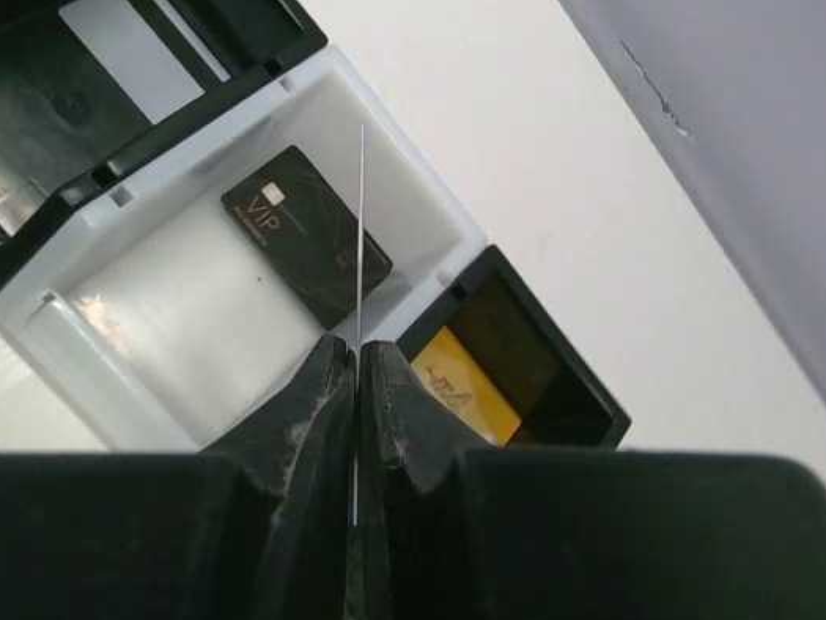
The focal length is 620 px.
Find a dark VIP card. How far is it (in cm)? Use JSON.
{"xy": [285, 205], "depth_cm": 33.1}
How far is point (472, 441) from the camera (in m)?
0.082
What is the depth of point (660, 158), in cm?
49.3
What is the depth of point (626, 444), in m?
0.414
